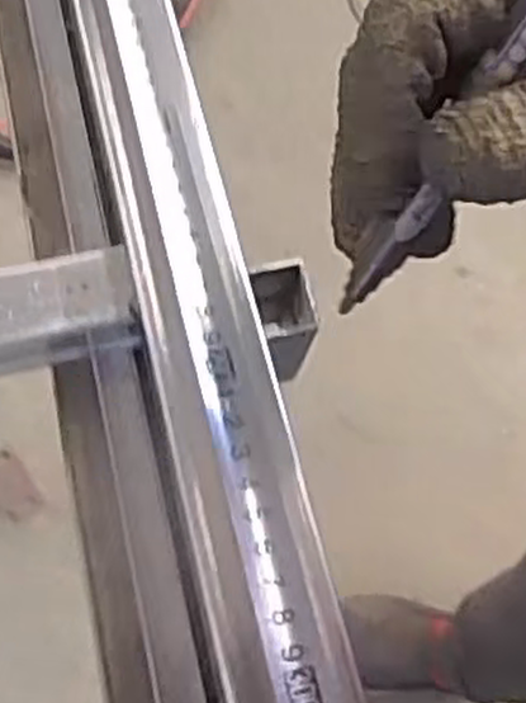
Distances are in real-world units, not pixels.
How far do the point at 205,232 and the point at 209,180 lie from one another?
0.027 meters

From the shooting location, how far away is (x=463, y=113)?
9.10 inches

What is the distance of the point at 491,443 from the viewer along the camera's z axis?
1244 millimetres

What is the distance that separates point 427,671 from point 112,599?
32.46 inches

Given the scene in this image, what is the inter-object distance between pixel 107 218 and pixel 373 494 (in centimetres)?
87.5

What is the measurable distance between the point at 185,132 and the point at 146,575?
163 millimetres

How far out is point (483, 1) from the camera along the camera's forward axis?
24.0 centimetres

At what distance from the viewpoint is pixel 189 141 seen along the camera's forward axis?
36.3cm

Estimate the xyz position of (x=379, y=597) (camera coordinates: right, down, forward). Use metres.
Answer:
(0.132, 0.276, 1.175)

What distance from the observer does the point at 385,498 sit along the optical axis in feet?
4.035

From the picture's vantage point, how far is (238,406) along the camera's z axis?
12.72 inches

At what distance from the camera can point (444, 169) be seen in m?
0.232

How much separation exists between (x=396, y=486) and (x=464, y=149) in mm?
1032

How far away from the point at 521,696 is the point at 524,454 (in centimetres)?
30.6

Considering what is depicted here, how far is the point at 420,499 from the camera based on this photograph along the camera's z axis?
1231mm

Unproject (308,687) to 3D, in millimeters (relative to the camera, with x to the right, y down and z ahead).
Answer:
(12, 94, 293)

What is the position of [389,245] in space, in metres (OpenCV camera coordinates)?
(0.035, -0.030, 0.267)

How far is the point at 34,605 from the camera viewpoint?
1157 millimetres
